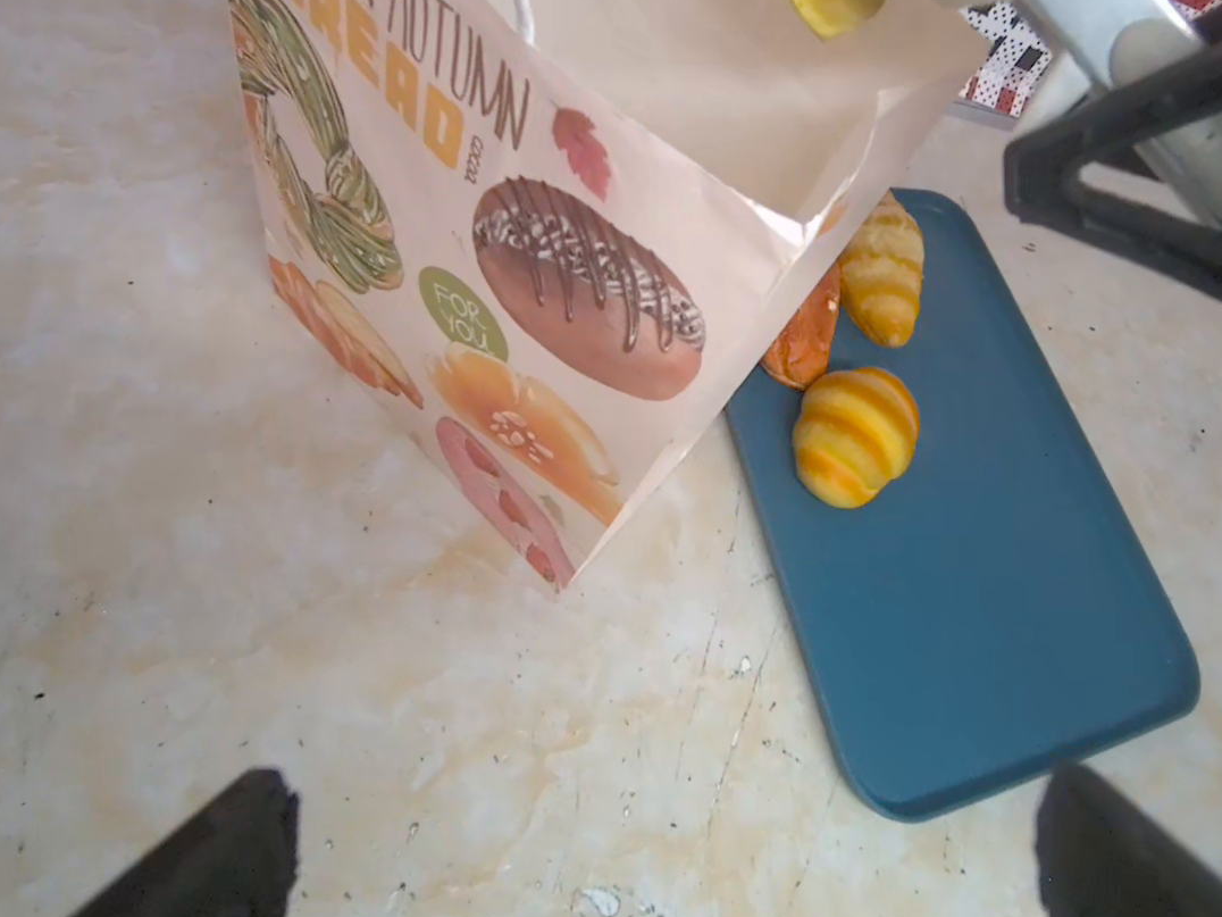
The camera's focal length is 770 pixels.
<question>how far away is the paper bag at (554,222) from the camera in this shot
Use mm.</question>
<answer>194mm</answer>
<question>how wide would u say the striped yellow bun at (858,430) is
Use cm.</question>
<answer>6.9cm</answer>
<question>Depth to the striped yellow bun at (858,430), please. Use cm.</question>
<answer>42.7cm</answer>
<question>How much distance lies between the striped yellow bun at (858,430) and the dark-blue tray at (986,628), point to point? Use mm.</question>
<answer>136mm</answer>
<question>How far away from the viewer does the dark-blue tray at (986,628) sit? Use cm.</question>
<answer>44.5cm</answer>
